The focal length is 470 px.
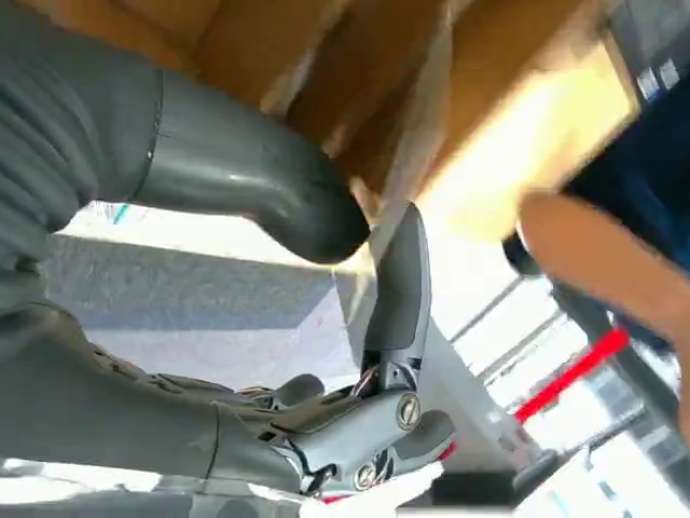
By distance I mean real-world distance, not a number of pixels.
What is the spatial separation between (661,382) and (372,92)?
9.847 ft

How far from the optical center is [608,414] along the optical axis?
286.3cm

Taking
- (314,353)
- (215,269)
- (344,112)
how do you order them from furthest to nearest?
(314,353)
(215,269)
(344,112)

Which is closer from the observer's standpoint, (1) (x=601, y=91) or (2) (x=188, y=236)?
(2) (x=188, y=236)

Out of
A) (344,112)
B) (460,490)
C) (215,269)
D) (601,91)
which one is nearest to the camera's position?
(344,112)

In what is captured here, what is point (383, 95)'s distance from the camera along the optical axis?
0.480ft

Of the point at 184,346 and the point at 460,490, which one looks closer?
the point at 460,490

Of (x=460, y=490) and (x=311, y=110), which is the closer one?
(x=311, y=110)

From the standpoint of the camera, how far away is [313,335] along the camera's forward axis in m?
2.41

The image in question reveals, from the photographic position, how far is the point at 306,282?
78.43 inches

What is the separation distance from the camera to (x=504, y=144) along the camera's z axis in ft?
1.41

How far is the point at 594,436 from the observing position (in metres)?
2.89

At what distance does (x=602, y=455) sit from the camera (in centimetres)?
288.2

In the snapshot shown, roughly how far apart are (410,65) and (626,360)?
3.01 metres

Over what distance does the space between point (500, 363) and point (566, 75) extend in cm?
318.0

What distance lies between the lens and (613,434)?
2810 mm

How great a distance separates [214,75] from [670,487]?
3577 mm

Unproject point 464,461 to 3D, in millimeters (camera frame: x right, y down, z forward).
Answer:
(293, 496, 1121)

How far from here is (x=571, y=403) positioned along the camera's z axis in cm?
301.3

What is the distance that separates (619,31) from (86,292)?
61.69 inches

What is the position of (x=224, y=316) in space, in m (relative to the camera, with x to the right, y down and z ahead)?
(-0.491, 0.237, 1.947)

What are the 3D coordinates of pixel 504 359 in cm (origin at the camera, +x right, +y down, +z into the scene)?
(114.9, 72.8, 329.5)

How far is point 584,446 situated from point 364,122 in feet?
11.12
